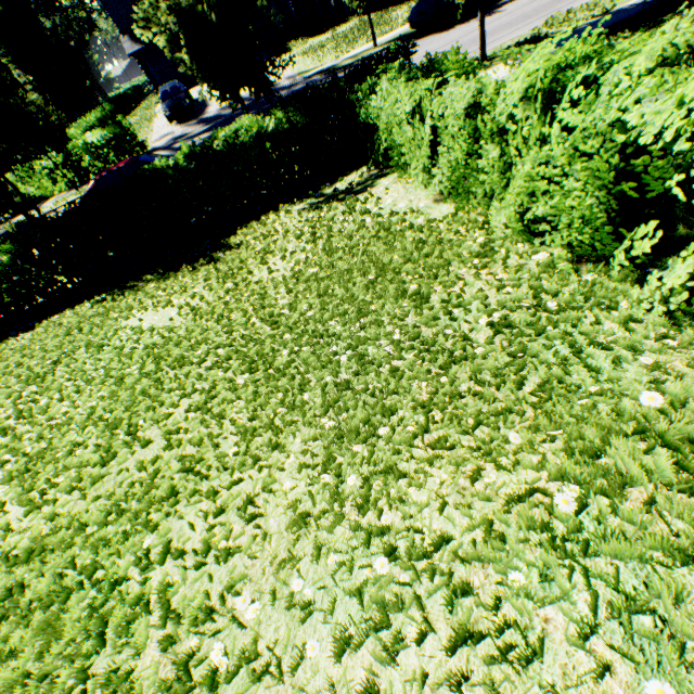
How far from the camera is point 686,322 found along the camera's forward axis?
2465mm

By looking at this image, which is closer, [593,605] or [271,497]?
[593,605]

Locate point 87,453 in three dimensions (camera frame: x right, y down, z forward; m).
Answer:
(-2.70, 1.11, 3.60)

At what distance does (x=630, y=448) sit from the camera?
5.73 ft

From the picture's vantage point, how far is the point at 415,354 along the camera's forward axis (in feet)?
9.71

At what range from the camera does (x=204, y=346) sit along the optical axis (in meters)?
4.55

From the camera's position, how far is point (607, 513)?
151 centimetres

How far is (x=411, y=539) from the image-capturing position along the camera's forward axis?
73.2 inches

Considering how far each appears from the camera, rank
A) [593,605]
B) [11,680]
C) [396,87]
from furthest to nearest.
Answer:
[396,87] > [11,680] > [593,605]

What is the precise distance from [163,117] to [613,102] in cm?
3101

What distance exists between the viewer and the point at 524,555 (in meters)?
1.58

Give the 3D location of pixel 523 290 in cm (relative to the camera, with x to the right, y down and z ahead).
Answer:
(165, -53, 325)

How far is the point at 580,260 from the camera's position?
3.26 m

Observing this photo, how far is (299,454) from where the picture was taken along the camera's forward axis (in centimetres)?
270

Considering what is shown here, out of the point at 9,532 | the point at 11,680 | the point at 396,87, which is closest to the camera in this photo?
the point at 11,680

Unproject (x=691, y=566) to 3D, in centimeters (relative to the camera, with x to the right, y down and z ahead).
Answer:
(133, 85, 134)

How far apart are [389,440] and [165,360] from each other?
11.6 feet

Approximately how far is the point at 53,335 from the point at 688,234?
394 inches

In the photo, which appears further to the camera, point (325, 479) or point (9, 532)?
point (9, 532)

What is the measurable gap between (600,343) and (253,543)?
9.00 feet

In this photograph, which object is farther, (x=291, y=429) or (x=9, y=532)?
(x=9, y=532)

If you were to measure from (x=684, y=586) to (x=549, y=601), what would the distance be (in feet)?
1.60

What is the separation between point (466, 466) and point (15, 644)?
286 centimetres
